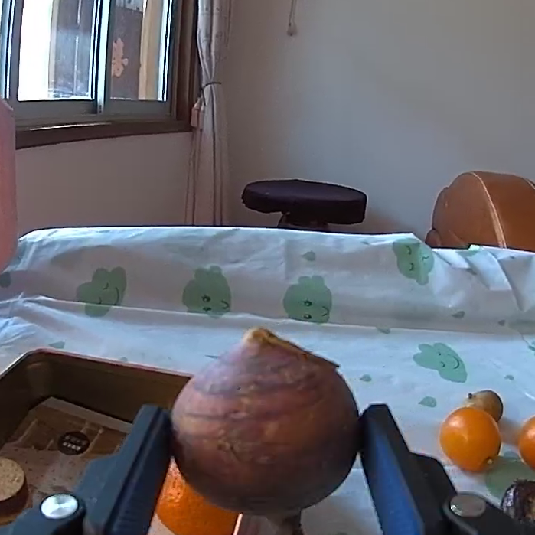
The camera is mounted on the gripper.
Suppose the picture is spun 180°: on which side of the orange at (471, 442) does the round brown fruit at (267, 421) land, left or right? Return JSON.
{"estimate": "right"}
If this photo were mirrored horizontally, which would appear on the right, the round brown fruit at (267, 421) or the orange at (471, 442)? Return JSON.
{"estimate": "the round brown fruit"}
